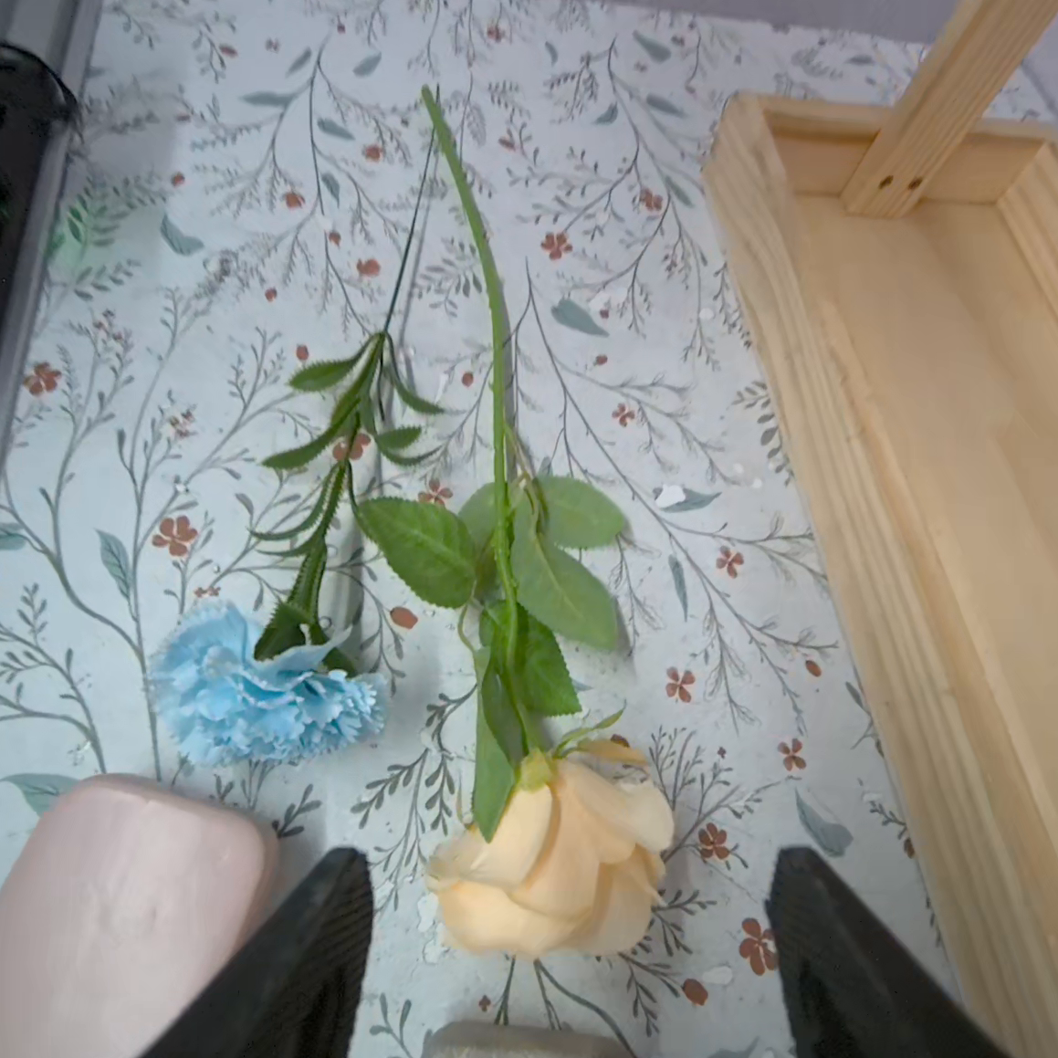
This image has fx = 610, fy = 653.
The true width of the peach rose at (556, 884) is 7.0 cm.
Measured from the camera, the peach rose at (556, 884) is 17.7 cm away.
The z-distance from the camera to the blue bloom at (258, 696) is 18.2 cm.
